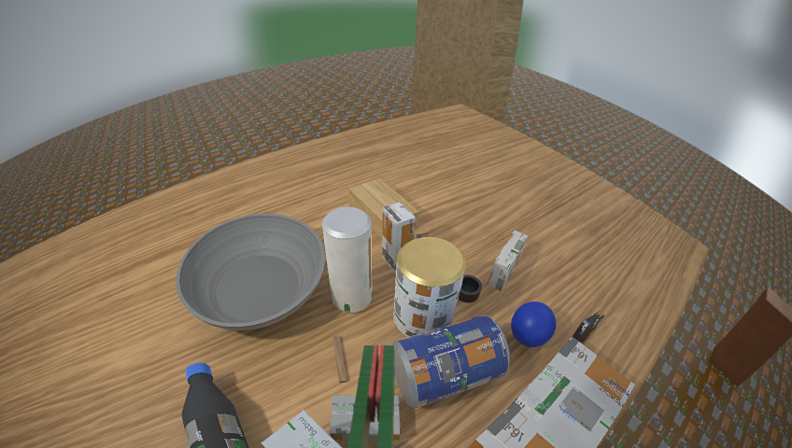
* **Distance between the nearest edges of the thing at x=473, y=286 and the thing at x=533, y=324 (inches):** 2.3 inches
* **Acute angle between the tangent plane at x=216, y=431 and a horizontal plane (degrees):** 21 degrees
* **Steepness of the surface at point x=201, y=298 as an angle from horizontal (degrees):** 46 degrees
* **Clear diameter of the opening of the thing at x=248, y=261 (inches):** 7.6 inches
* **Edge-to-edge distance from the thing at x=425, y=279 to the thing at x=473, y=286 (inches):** 0.9 inches
